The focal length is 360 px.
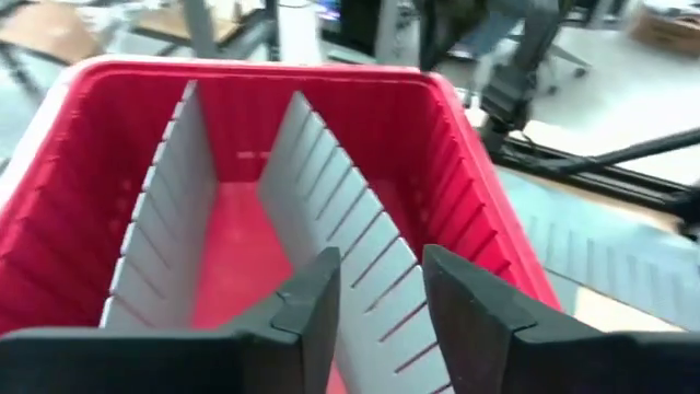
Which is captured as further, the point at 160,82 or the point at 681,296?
the point at 681,296

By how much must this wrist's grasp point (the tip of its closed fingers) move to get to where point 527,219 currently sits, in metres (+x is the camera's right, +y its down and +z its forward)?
(0.283, 0.013, 0.479)

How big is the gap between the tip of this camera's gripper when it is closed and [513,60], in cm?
56.2

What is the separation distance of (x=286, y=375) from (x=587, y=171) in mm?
733

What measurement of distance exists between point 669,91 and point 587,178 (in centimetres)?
249.1

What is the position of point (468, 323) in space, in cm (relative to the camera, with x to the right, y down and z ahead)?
(2.5, 2.6, 7.4)

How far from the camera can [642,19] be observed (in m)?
2.657

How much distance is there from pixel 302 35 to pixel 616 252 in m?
2.287

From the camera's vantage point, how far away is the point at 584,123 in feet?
6.745

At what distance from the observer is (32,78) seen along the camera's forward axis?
6.103 feet

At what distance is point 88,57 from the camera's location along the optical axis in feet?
4.882

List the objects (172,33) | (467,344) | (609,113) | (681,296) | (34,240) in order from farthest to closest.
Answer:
(609,113) → (172,33) → (681,296) → (34,240) → (467,344)

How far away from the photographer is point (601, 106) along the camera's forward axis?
7.120ft

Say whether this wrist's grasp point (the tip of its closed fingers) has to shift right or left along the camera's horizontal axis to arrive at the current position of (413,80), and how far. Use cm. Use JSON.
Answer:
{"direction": "right", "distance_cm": 5.8}

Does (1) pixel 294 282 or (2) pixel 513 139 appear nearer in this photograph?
(1) pixel 294 282

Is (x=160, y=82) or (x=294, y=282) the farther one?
(x=160, y=82)

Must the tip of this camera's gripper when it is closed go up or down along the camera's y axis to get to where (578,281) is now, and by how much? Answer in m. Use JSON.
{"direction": "down", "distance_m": 0.103}

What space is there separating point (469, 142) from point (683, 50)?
11.323 ft

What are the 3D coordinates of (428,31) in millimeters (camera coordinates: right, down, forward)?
(75, -166, 346)

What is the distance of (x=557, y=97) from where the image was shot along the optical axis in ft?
7.155

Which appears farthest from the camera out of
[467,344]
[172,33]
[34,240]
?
[172,33]

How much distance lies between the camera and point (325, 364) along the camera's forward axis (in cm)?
7.9

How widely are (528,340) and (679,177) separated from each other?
0.807 meters

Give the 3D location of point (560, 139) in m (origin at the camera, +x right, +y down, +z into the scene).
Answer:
(0.412, -0.119, 0.694)

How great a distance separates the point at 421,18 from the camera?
0.348 metres

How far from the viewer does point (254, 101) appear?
39.3cm

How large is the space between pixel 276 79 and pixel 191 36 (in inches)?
43.12
